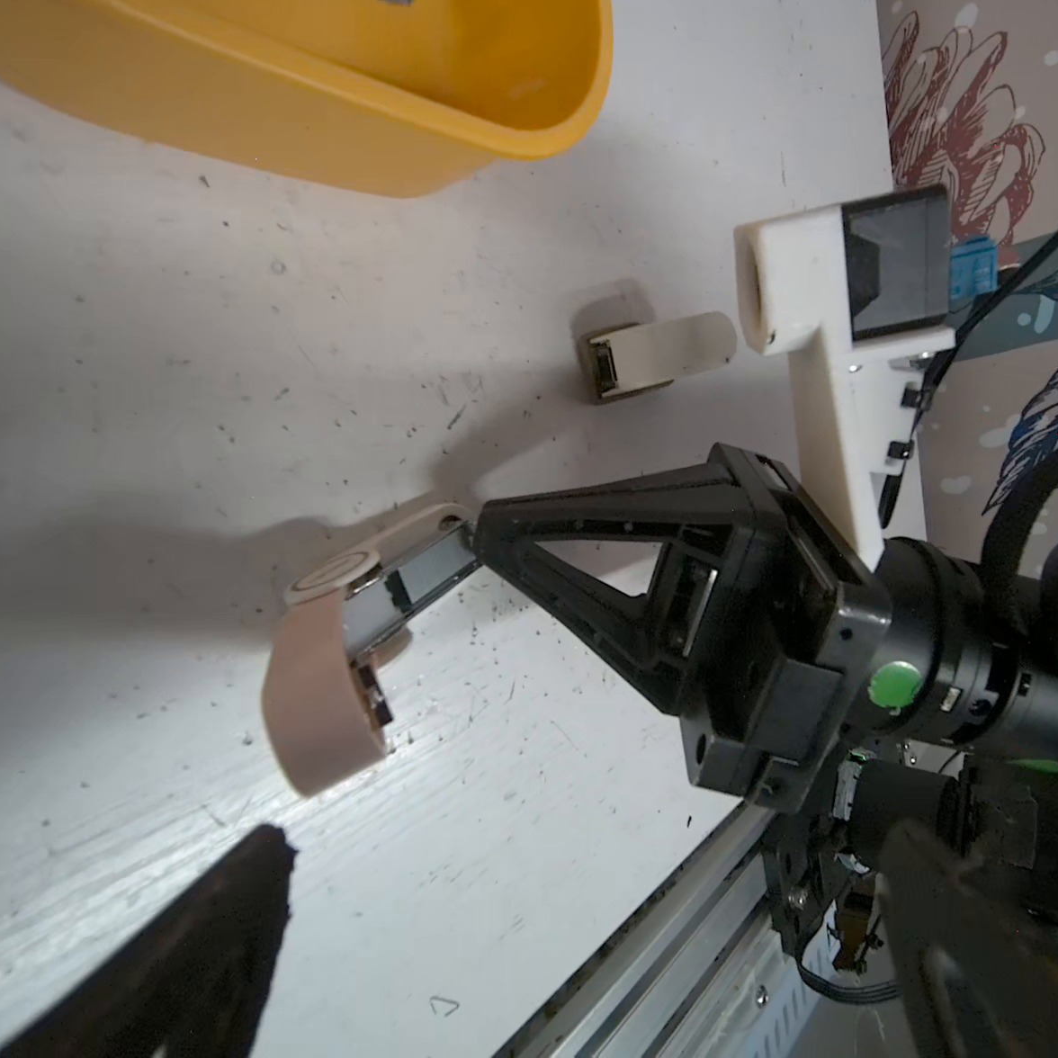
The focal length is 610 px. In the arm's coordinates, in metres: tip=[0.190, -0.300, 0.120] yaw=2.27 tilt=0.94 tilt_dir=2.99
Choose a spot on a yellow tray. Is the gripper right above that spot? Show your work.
Yellow tray: at (295, 77)
Going straight down, the gripper lands at: (294, 727)
Error right in the image ≈ -0.031 m
Error up in the image ≈ 0.126 m
Image right, in the arm's axes = (cos(yaw), sin(yaw)) = (cos(2.27), sin(2.27)) = (-0.644, 0.765)
Image up, in the arm's axes = (-sin(yaw), cos(yaw)) = (-0.765, -0.644)
Move = error right * image right + error up * image up = -0.031 * (-0.644, 0.765) + 0.126 * (-0.765, -0.644) = (-0.076, -0.105) m
New position = tip + move = (0.190, -0.300) + (-0.076, -0.105) = (0.114, -0.405) m
Length of the move = sqrt((-0.076)^2 + (-0.105)^2) = 0.130 m
Lined up (within 0.02 m)? 0.130 >= 0.02, so no
